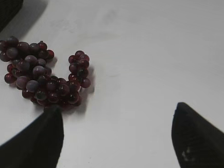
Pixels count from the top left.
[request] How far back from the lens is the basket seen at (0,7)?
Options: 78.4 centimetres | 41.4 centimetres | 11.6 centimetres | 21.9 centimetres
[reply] 41.4 centimetres
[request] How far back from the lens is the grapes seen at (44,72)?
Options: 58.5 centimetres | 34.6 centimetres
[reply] 34.6 centimetres
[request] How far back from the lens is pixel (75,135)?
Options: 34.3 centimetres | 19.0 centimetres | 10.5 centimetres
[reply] 34.3 centimetres
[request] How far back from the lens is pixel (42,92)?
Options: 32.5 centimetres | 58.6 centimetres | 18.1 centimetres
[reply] 32.5 centimetres
